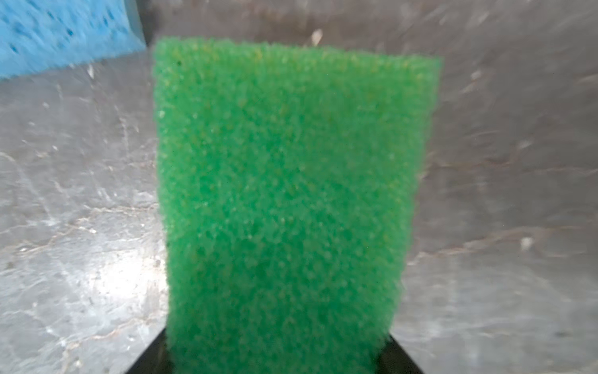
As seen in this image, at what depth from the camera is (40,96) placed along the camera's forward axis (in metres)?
0.103

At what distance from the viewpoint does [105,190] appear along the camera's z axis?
0.112 meters

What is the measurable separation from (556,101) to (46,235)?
24.2cm

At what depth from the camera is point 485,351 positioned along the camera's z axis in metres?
0.149

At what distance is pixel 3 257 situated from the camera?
0.358 ft

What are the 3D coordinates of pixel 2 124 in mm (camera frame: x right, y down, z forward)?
(-127, -25, 103)

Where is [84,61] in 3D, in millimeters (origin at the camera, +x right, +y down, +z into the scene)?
(-91, -50, 104)

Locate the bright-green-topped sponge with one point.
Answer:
(282, 201)

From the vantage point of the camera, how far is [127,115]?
0.110 meters

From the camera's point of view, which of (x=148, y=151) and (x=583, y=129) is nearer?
(x=148, y=151)

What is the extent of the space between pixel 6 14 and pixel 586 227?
0.267m

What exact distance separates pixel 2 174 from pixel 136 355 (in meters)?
0.096

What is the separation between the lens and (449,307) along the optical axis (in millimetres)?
143

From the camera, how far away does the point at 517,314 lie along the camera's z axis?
0.149m

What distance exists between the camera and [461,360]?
0.484ft

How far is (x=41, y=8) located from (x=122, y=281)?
0.107 metres

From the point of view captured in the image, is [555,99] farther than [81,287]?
Yes
